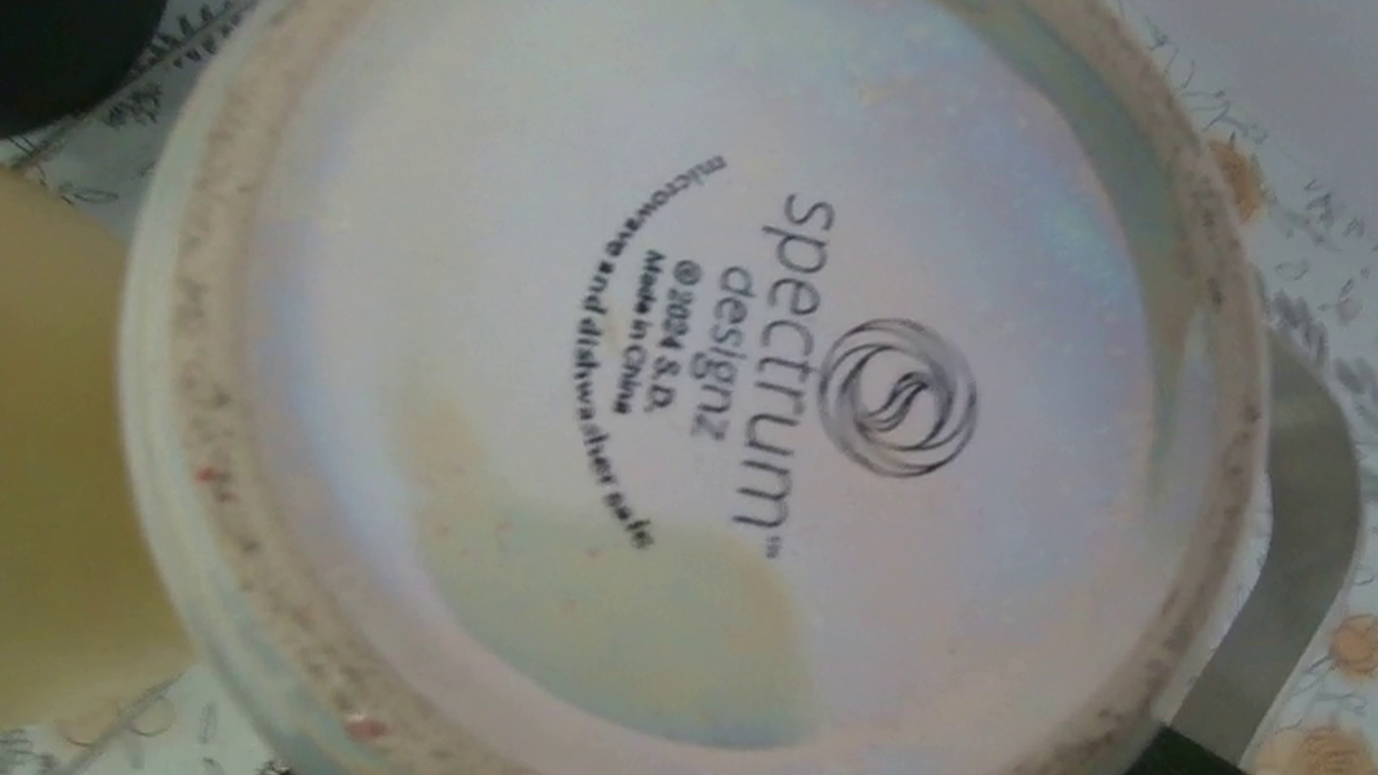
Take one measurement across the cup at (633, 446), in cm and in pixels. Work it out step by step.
True span ≈ 8.6 cm
Edge pixels: (130, 446), (1264, 446)
Span in pixels = 1264 - 130 = 1134 px
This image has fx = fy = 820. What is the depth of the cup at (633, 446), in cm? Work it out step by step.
Distance = focal length · true span / span in pixels = 820 · 8.6 / 1134 = 6.2 cm
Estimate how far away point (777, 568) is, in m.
0.06
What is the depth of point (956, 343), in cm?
6.6
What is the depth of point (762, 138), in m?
0.07
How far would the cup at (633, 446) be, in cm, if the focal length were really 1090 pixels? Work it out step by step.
Distance = focal length · true span / span in pixels = 1090 · 8.6 / 1134 = 8.3 cm
